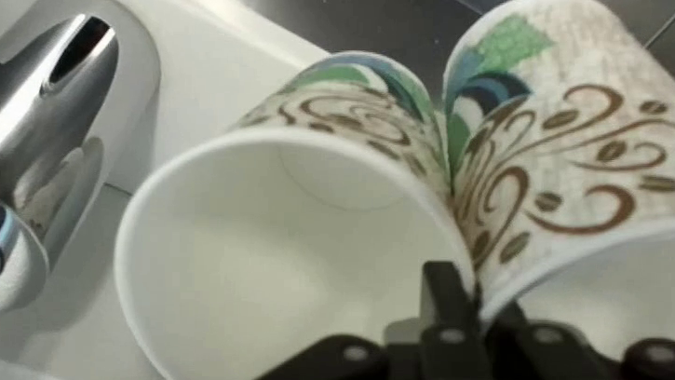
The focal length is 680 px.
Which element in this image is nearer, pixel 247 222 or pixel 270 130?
pixel 270 130

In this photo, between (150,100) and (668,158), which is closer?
(668,158)

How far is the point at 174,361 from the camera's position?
17.3 cm

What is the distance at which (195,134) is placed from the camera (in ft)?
0.94

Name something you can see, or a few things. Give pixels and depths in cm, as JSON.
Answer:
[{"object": "faucet-side cup", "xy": [301, 224], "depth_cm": 21.6}, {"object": "outer cup", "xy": [627, 166], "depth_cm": 14.2}]

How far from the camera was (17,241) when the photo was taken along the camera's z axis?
0.19 meters

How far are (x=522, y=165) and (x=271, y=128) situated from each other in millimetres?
58

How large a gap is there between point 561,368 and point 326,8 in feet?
0.93

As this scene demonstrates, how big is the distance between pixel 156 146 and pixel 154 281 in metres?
0.13

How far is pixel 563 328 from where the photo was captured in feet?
0.43

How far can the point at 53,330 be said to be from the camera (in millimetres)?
247

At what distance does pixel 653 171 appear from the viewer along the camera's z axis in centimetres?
13.8

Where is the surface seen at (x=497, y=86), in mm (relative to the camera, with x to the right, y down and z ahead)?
(44, -28, 190)

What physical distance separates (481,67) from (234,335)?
0.10m

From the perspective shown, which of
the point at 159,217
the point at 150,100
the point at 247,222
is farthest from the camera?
the point at 150,100

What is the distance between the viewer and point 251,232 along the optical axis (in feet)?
0.66

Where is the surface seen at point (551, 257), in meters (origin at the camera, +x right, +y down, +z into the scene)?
(0.042, 0.013, 0.134)

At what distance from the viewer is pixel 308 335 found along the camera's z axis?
0.20 meters
